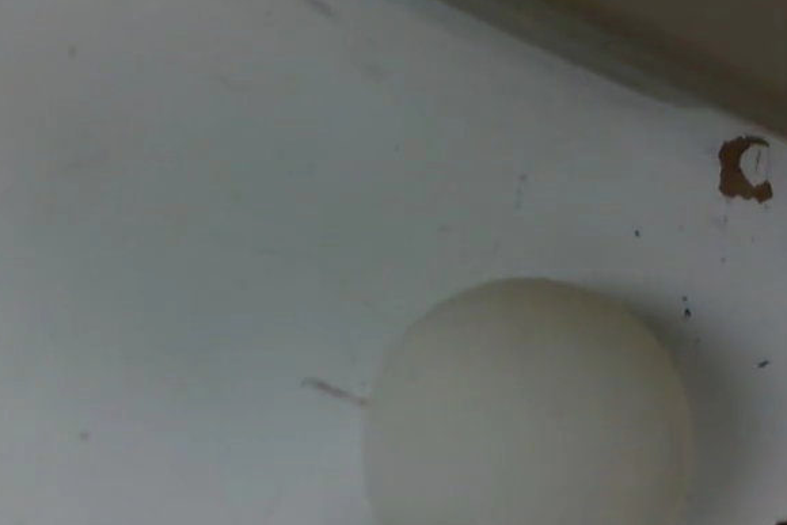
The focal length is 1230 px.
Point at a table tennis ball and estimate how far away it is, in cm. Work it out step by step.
Position in the image: (529, 410)
Edges: (364, 442), (689, 442)
Size in pixels = 689 - 364 = 325 px
Real size ~ 4.6 cm
Depth = focal length * real size / size in pixels = 1230 * 4.6 / 325 = 17.4 cm
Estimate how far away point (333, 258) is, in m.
0.173
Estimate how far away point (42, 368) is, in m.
0.166
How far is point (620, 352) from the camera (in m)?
0.175
